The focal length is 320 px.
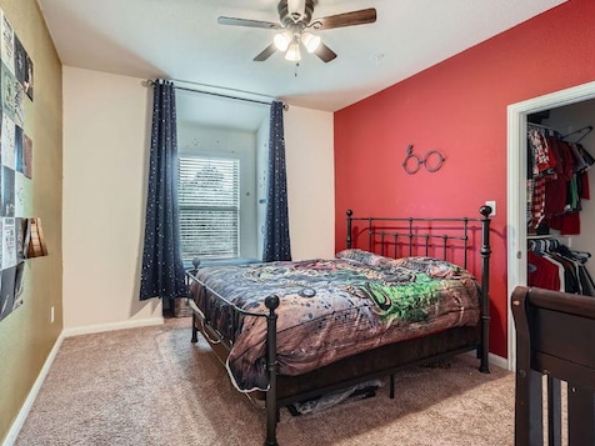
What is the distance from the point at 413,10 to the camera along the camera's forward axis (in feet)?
7.95

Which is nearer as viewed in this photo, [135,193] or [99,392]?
[99,392]

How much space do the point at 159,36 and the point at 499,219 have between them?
127 inches

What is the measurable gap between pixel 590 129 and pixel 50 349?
18.0 ft

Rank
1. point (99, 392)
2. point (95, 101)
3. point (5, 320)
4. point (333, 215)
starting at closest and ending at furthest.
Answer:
point (5, 320)
point (99, 392)
point (95, 101)
point (333, 215)

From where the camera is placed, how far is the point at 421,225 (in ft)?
11.6

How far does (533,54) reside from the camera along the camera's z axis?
259cm

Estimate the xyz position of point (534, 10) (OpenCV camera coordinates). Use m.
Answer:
(1.73, -1.57, 2.49)

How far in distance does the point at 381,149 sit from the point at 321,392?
290cm

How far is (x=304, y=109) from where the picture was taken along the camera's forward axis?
4.53m

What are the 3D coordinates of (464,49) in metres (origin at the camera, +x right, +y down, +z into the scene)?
(1.49, -1.58, 3.02)

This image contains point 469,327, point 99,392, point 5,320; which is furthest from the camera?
point 469,327

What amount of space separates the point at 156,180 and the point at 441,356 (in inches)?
122

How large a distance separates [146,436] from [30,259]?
130 cm

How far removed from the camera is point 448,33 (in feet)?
8.97

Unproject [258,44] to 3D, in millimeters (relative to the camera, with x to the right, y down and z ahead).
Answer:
(-359, -1576, 2797)

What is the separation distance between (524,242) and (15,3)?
3826 millimetres

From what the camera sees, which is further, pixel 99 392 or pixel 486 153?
pixel 486 153

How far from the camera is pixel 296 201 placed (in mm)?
4497

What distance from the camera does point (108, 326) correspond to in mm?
3322

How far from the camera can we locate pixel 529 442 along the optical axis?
2.77 feet

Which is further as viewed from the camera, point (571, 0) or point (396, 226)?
point (396, 226)

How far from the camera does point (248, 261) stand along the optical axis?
4.45 meters
